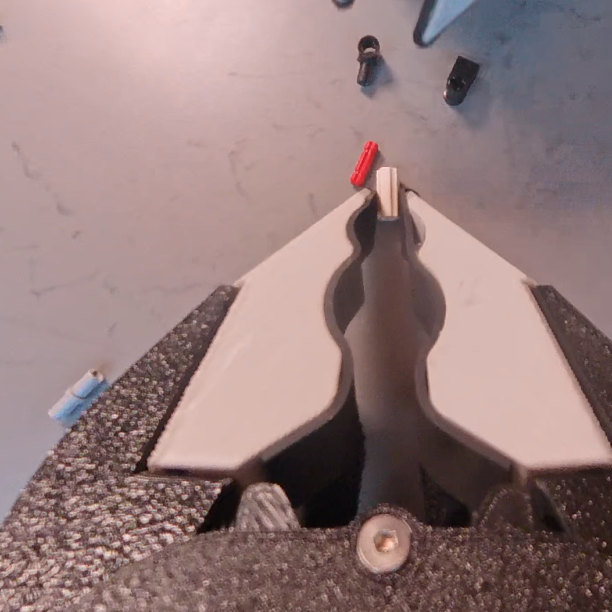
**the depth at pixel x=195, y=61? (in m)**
about 0.165 metres

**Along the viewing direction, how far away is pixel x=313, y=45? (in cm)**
about 15.7 centimetres

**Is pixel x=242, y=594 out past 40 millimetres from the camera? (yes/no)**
yes

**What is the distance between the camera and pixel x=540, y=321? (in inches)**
about 3.2 inches

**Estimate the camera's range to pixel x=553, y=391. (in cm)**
about 7.0 centimetres

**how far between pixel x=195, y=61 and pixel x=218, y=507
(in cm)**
about 15.1 centimetres

